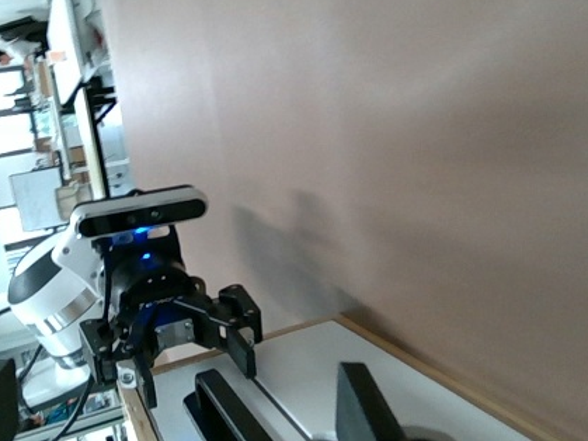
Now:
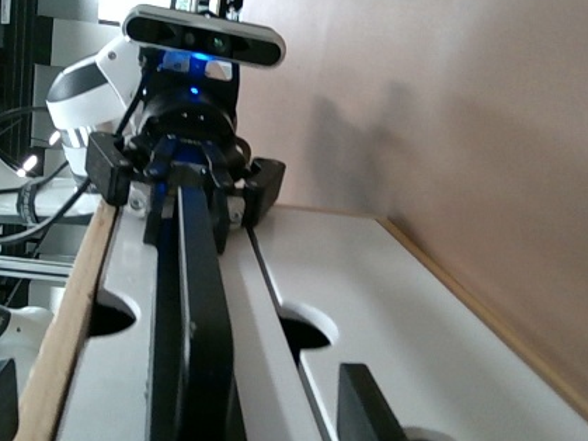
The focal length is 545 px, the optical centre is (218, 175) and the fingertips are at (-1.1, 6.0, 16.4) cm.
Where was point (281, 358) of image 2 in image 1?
out of view
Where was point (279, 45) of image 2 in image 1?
[202, 199]
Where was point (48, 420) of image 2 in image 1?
out of view
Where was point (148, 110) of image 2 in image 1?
[116, 287]
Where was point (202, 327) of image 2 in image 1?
out of view
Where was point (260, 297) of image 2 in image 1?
[290, 435]
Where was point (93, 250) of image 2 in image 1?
out of view
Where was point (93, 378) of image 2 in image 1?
out of view
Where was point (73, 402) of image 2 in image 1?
out of view
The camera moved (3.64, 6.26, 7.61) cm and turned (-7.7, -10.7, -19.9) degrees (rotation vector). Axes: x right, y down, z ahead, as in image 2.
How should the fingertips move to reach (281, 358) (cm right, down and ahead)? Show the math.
In image 1: out of view, so can't triangulate
Depth ≈ 20.5 cm
Right of the camera = (x − centre x) × depth / focal length = (281 − 218) × 20.5 / 545 = 2.4 cm
Down from the camera = (y − centre y) × depth / focal length = (358 − 175) × 20.5 / 545 = 6.9 cm
From the fingertips = (right, down, depth) − fingertips = (2.4, 6.9, 20.5) − (-1.1, 6.0, 16.4) = (3.5, 0.9, 4.1) cm
Would the fingertips close on that exact spot? no
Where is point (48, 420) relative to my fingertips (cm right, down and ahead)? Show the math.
In image 1: out of view, so can't triangulate
Depth ≈ 16.1 cm
Right of the camera = (x − centre x) × depth / focal length = (48 − 218) × 16.1 / 545 = -5.0 cm
Down from the camera = (y − centre y) × depth / focal length = (420 − 175) × 16.1 / 545 = 7.2 cm
From the fingertips = (right, down, depth) − fingertips = (-5.0, 7.2, 16.1) − (-1.1, 6.0, 16.4) = (-3.9, 1.2, -0.3) cm
Would the fingertips close on that exact spot? maybe
